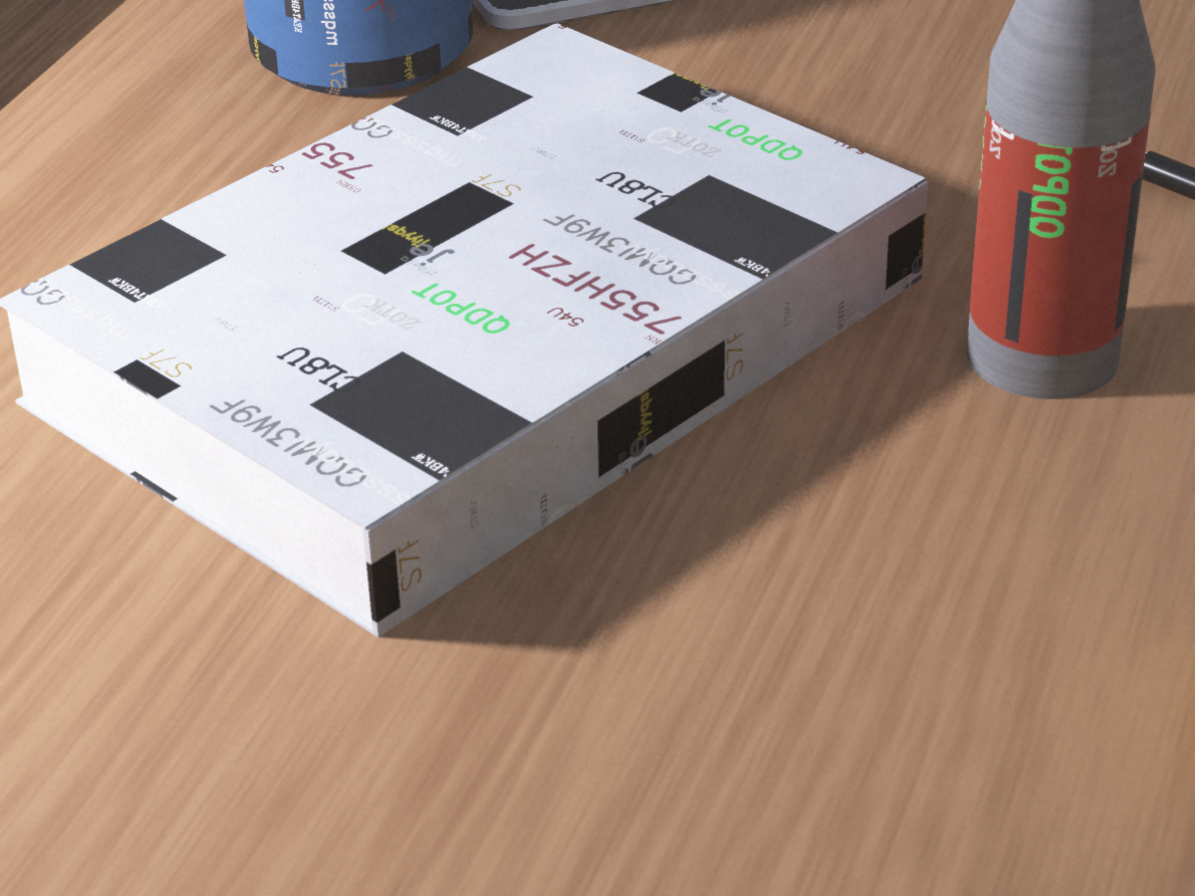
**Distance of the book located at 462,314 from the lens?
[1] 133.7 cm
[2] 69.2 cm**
[2]

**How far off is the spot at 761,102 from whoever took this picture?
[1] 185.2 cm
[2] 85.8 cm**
[2]

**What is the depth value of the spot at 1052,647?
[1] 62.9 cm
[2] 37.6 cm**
[1]

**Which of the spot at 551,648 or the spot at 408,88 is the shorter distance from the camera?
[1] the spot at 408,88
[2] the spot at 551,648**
[2]

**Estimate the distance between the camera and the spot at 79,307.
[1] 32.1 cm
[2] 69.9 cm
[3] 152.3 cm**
[2]

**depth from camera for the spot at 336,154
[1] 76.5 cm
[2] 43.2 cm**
[1]

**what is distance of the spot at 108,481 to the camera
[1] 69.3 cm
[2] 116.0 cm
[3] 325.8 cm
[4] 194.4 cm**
[1]

